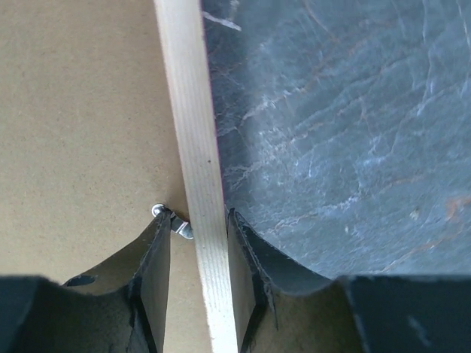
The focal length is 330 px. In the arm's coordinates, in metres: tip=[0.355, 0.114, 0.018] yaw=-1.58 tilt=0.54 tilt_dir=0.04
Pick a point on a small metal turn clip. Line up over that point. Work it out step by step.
Small metal turn clip: pixel (182, 229)
Going straight down, the gripper lands at: (200, 212)
Gap right in the image ≈ -0.009 m
Gap up in the image ≈ -0.009 m
Image right, in the arm's axes = (cos(yaw), sin(yaw)) = (cos(-1.58), sin(-1.58)) = (-0.009, -1.000)
Image up, in the arm's axes = (-sin(yaw), cos(yaw)) = (1.000, -0.009)
Move = gap right × image right + gap up × image up = -0.009 × (-0.009, -1.000) + (-0.009) × (1.000, -0.009) = (-0.009, 0.009) m
Target = tip + move = (0.355, 0.114) + (-0.009, 0.009) = (0.346, 0.123) m
Distance to move = √((-0.009)² + 0.009²) = 0.013 m
Lined up already (within 0.02 m)? 0.013 < 0.02, so yes
